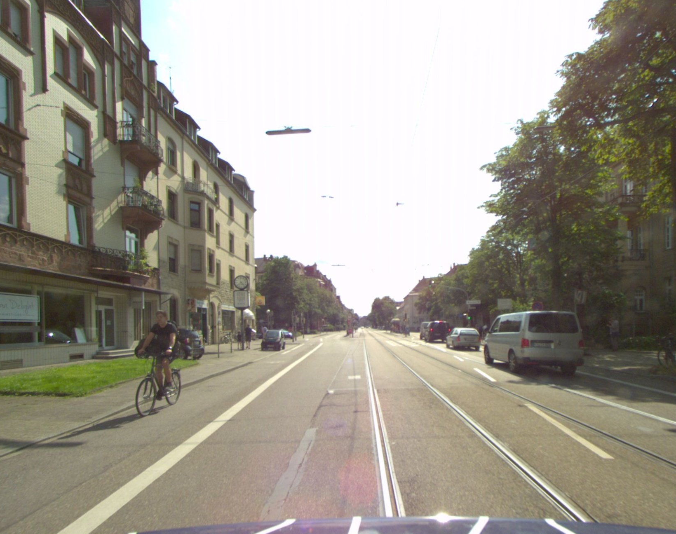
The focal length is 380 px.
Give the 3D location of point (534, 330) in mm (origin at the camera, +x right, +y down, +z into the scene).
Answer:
(6901, 2226, 12566)

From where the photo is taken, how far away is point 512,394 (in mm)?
8211

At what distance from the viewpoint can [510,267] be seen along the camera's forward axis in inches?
1818

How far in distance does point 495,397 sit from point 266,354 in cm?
1805

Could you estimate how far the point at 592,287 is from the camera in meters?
24.9

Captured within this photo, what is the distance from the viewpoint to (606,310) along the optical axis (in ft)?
64.2

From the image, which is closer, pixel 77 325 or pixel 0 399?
pixel 0 399

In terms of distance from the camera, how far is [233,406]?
26.2 ft

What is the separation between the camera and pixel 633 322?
944 inches

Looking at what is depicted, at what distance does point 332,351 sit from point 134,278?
12063 millimetres

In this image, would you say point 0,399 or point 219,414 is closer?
point 219,414

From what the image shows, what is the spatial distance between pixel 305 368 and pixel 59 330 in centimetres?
1095

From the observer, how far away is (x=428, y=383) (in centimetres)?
1007

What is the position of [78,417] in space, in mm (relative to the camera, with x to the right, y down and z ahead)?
(-5099, 2987, 7306)

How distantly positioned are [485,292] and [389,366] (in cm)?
3544

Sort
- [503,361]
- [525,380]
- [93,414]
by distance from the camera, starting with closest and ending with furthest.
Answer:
[93,414]
[525,380]
[503,361]

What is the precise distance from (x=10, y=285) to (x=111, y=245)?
228 inches

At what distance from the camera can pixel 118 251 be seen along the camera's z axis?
65.6 ft

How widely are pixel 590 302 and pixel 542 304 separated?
3422 millimetres

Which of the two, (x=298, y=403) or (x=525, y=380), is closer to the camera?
(x=298, y=403)

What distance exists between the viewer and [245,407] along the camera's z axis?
785cm

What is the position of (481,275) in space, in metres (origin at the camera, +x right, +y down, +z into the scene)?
(18.09, 1.16, 46.34)

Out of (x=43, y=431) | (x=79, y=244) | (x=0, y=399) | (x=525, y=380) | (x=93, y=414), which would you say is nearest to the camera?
(x=43, y=431)
